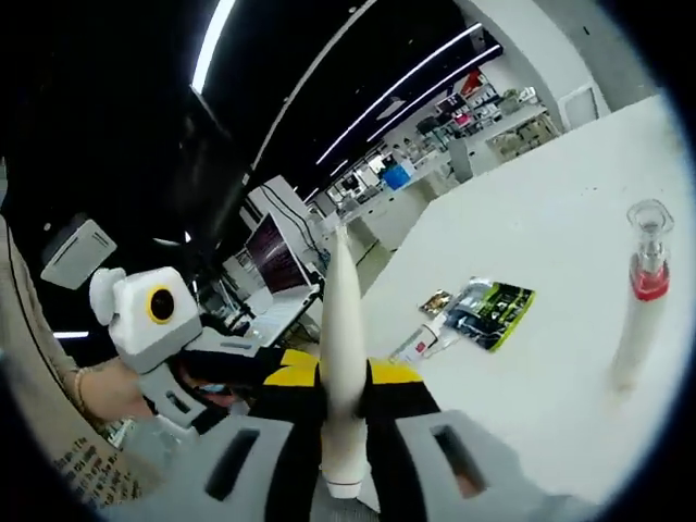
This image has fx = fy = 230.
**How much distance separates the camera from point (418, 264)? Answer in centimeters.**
63.0 centimeters

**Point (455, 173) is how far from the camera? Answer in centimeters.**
186.6 centimeters

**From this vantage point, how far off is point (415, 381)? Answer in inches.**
3.2 inches

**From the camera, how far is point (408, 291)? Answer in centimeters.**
54.8 centimeters

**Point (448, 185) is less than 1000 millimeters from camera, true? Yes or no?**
no

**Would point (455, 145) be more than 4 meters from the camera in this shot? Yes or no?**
no

